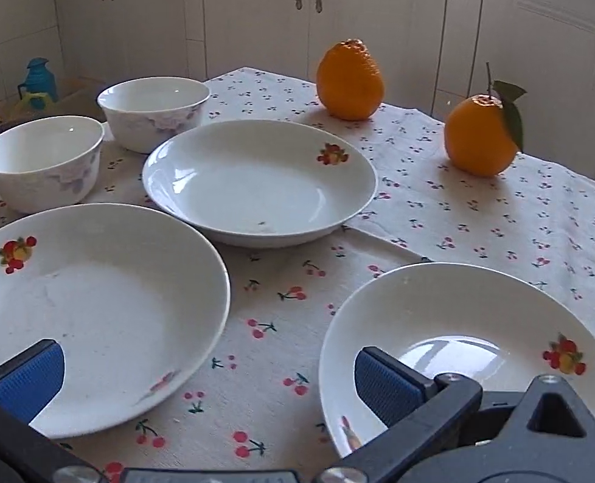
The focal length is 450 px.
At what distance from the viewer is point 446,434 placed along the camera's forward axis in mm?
76

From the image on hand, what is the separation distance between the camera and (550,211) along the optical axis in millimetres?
412

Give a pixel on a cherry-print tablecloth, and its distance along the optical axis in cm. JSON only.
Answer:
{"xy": [531, 227], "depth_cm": 38.5}

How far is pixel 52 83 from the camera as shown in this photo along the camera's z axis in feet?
5.010

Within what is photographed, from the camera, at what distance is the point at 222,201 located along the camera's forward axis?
365 mm

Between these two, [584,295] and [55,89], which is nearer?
[584,295]

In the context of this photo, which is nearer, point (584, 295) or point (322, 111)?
point (584, 295)

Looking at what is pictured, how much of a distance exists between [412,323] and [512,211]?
21.2cm

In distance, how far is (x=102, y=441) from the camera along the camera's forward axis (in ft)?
0.621

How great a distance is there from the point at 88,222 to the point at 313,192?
0.618 ft

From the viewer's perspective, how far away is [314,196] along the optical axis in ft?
1.262

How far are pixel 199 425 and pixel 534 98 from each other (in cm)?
107.2

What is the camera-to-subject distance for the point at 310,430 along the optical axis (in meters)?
0.214

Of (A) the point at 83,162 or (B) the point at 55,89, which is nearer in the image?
(A) the point at 83,162

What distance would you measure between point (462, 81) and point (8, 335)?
1102 mm

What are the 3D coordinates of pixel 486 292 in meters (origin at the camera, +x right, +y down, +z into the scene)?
(0.122, 0.032, 0.271)

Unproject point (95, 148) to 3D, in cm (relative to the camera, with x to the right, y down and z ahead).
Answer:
(-15.5, -7.3, 32.3)

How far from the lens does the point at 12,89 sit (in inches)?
61.84
